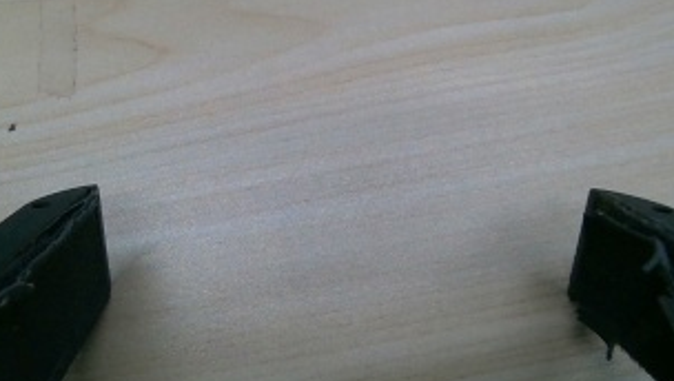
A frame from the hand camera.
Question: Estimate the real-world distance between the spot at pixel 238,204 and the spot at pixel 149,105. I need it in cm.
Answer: Around 4.4 cm.

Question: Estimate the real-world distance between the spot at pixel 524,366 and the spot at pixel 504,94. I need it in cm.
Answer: Around 8.0 cm.

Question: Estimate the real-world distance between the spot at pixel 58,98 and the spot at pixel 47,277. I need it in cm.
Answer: Around 9.1 cm.

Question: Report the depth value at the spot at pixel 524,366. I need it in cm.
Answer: I'd say 11.9 cm.

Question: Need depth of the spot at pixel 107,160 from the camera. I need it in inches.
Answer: It's roughly 5.2 in from the lens.

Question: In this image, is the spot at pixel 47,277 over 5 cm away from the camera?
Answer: Yep.

